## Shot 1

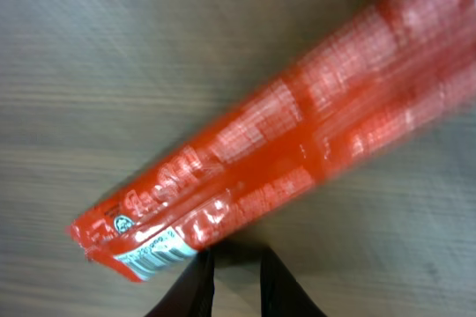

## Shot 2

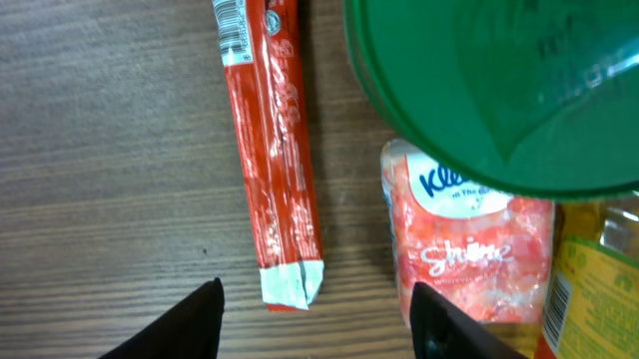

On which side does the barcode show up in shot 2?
right
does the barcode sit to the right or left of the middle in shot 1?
left
